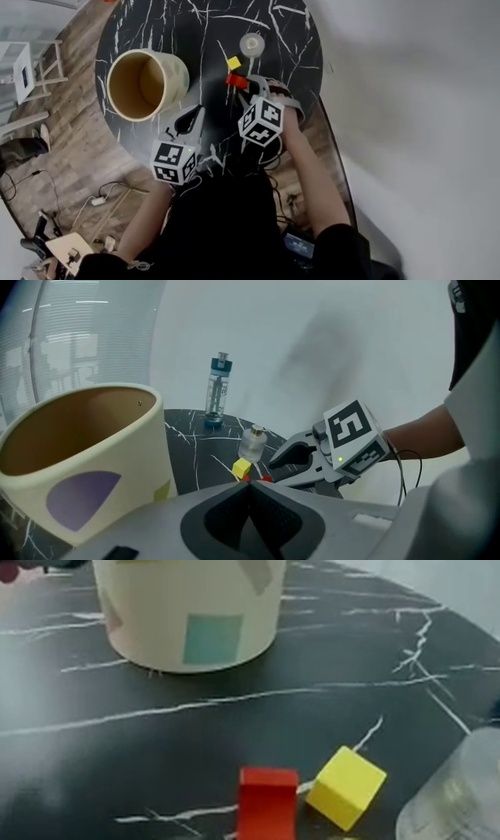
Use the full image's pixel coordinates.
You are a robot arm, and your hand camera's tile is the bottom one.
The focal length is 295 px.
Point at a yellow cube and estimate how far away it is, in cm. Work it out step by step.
Pixel: (347, 786)
Edges: (325, 817), (364, 758)
Size in pixels = √((364 - 325)² + (817 - 758)²) = 71 px
Actual size ≈ 4.0 cm
Depth = focal length · actual size / size in pixels = 295 · 4.0 / 71 = 16.6 cm
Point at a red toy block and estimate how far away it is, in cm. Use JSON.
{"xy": [267, 834], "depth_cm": 14.2}
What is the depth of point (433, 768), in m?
0.205
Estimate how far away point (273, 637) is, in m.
0.298
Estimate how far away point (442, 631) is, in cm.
38.8
